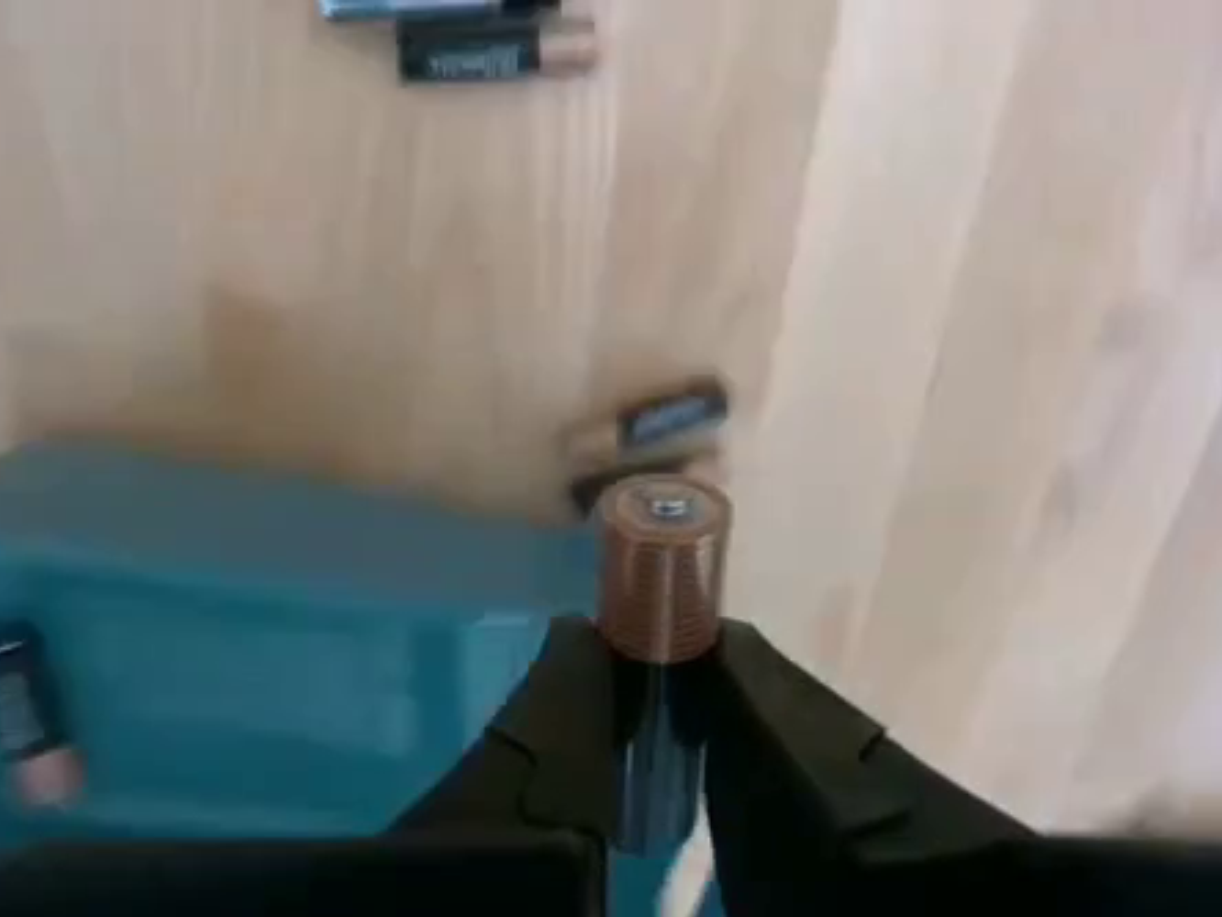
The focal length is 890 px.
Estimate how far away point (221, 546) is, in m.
0.165
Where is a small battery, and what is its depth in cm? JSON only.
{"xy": [37, 747], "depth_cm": 24.4}
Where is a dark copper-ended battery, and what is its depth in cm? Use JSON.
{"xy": [661, 510], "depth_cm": 9.5}
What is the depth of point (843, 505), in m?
0.250
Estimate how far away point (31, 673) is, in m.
0.234
